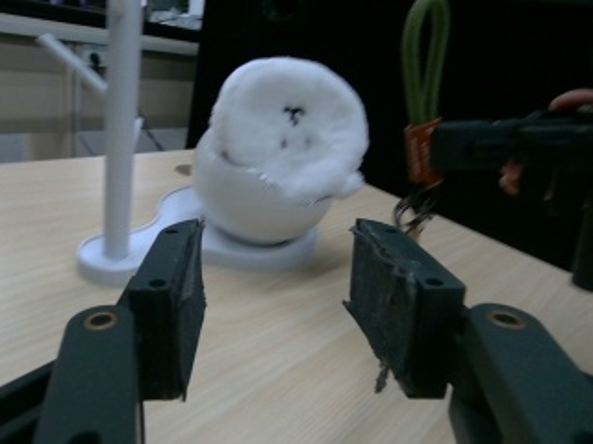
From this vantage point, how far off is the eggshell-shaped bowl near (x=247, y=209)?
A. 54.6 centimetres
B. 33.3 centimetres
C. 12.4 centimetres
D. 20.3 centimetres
B.
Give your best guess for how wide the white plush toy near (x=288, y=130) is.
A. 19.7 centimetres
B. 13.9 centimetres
B.
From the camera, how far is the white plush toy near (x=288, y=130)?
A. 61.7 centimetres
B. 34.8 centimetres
B.
